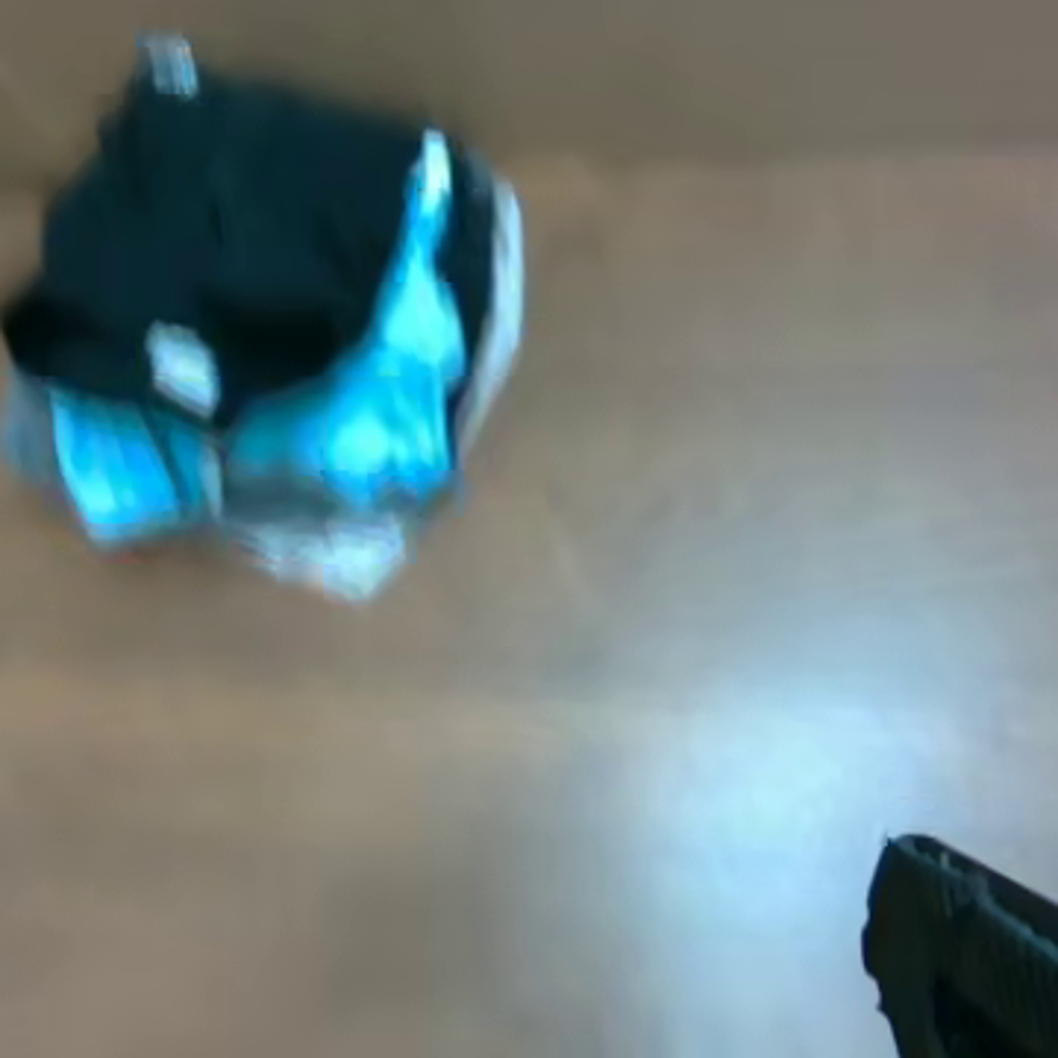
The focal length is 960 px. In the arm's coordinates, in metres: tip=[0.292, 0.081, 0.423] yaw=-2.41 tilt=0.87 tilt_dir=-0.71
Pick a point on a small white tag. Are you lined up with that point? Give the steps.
Small white tag: at (186, 377)
Going straight down, the gripper lands at: (539, 922)
Gap right in the picture ≈ -0.144 m
Gap up in the picture ≈ 0.223 m
Picture right, in the arm's axes = (cos(yaw), sin(yaw)) = (cos(-2.41), sin(-2.41)) = (-0.744, -0.668)
Picture up, in the arm's axes = (-sin(yaw), cos(yaw)) = (0.668, -0.744)
Move = gap right × picture right + gap up × picture up = -0.144 × (-0.744, -0.668) + 0.223 × (0.668, -0.744) = (0.256, -0.070) m
Goal = tip + move = (0.292, 0.081) + (0.256, -0.070) = (0.548, 0.011) m
Length of the move = √(0.256² + (-0.070)²) = 0.265 m
Lined up (within 0.02 m)? 0.265 ≥ 0.02, so no
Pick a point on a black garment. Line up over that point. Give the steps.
Black garment: at (224, 224)
Going straight down, the gripper lands at: (539, 922)
Gap right in the picture ≈ -0.132 m
Gap up in the picture ≈ 0.301 m
Picture right, in the arm's axes = (cos(yaw), sin(yaw)) = (cos(-2.41), sin(-2.41)) = (-0.744, -0.668)
Picture up, in the arm's axes = (-sin(yaw), cos(yaw)) = (0.668, -0.744)
Move = gap right × picture right + gap up × picture up = -0.132 × (-0.744, -0.668) + 0.301 × (0.668, -0.744) = (0.299, -0.136) m
Goal = tip + move = (0.292, 0.081) + (0.299, -0.136) = (0.591, -0.055) m
Length of the move = √(0.299² + (-0.136)²) = 0.328 m
Lined up before the move (within 0.02 m)? 0.328 ≥ 0.02, so no
